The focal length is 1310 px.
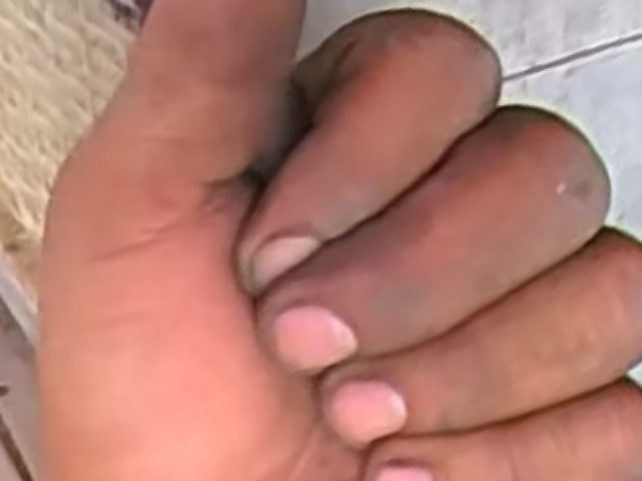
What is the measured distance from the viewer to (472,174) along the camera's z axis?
0.194m

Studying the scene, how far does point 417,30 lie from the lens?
0.202m

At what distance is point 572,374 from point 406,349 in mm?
26

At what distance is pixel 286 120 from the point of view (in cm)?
20.4

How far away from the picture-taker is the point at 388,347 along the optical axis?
0.199 metres

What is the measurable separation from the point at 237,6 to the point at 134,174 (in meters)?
0.031

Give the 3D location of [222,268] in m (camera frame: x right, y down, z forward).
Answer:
(-0.015, 0.004, 0.204)

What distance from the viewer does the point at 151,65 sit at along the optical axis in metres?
0.195

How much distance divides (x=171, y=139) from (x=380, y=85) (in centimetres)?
3.3

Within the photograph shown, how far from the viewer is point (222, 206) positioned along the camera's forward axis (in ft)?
0.669

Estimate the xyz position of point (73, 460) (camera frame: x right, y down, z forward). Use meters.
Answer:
(-0.039, 0.035, 0.214)

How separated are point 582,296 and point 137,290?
0.067 meters

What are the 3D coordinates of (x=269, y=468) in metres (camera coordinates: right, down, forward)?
(-0.008, 0.037, 0.214)

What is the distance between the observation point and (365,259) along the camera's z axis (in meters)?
0.195

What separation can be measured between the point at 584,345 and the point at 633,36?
0.640 ft

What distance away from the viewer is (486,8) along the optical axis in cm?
33.1

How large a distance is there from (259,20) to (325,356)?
0.051 m

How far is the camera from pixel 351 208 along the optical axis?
19.8cm
